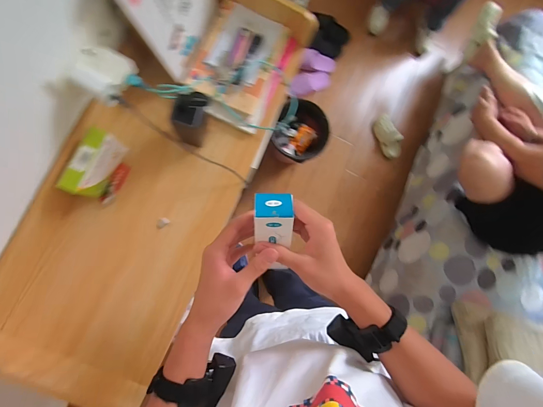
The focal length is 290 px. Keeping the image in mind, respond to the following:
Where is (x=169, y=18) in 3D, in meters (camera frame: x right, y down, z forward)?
(-0.175, -0.319, 0.499)

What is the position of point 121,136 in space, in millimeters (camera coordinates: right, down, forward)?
(-288, -129, 556)

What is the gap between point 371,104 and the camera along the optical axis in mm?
1645

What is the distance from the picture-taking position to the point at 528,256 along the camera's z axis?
122.9cm

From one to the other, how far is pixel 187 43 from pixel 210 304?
1.616 feet

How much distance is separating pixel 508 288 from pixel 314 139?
1027mm

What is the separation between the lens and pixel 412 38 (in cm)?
172.9

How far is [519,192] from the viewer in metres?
1.201

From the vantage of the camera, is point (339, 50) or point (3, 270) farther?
point (339, 50)

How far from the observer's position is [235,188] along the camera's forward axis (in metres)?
0.617

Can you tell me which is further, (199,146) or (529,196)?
(529,196)

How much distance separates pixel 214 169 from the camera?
59.4cm

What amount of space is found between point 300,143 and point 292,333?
3.326ft

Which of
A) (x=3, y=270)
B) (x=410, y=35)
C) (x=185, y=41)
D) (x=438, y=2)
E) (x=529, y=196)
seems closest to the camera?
(x=3, y=270)

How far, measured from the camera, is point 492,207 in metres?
1.325

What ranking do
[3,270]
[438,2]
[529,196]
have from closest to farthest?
1. [3,270]
2. [529,196]
3. [438,2]

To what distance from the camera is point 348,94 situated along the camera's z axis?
1638 millimetres

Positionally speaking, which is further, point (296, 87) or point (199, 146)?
point (296, 87)

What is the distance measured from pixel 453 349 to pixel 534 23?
1.471 meters

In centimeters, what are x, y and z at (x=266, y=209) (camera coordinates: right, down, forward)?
(-0.6, 0.8, 34.4)

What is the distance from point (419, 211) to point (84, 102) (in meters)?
1.408

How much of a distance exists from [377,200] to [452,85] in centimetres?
75.9

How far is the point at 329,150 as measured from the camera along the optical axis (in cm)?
158.2
